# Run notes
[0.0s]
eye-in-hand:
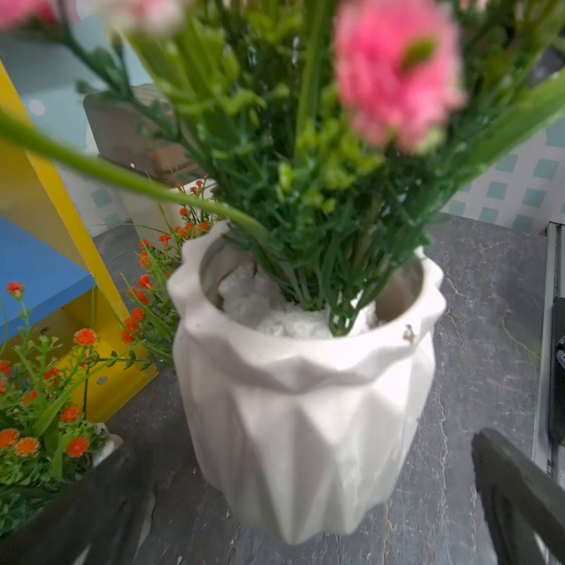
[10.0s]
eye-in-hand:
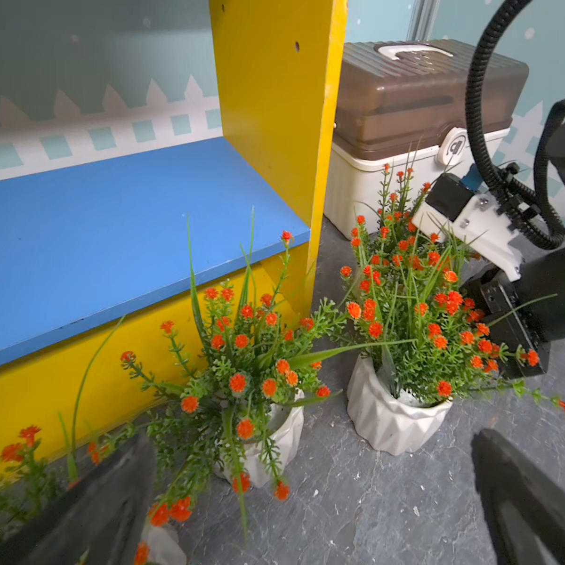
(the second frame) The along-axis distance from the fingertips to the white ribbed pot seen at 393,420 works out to 12.6cm.
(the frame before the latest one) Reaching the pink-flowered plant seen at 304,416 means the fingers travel 0.2cm left, 2.8cm up and 1.2cm back.
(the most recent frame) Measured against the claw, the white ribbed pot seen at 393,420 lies right.
